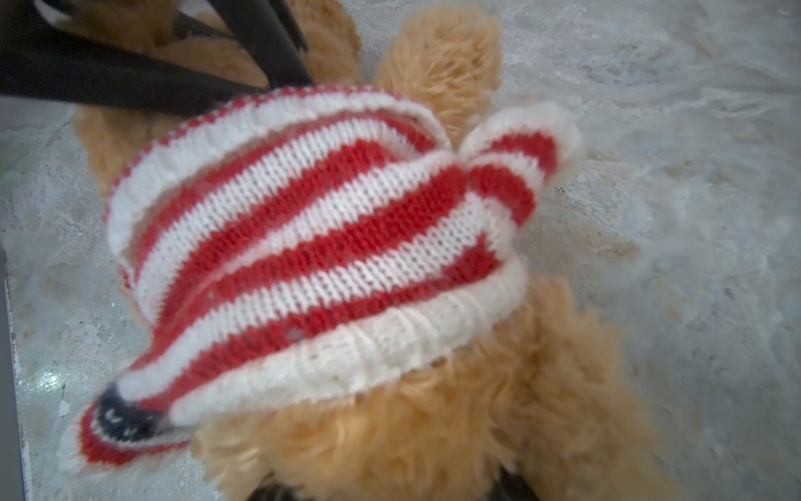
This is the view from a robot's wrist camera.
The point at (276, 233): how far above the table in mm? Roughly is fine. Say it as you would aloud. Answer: ninety-eight millimetres
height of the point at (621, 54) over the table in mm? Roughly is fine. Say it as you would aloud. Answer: zero millimetres
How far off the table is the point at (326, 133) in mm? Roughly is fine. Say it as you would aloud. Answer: one hundred two millimetres
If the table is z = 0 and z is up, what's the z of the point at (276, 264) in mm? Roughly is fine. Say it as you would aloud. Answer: ninety-eight millimetres
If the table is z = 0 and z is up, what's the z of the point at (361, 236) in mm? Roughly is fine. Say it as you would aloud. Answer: ninety-seven millimetres
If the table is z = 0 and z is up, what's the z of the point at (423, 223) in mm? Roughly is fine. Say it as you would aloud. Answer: ninety-five millimetres
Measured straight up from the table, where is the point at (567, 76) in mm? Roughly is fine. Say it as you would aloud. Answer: zero millimetres
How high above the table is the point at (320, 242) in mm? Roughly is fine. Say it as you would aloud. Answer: ninety-eight millimetres
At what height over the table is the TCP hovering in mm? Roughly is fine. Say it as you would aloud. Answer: forty-five millimetres
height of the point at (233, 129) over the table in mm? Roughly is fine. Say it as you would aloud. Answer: one hundred five millimetres
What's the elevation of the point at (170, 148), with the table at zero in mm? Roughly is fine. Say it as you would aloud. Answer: one hundred five millimetres
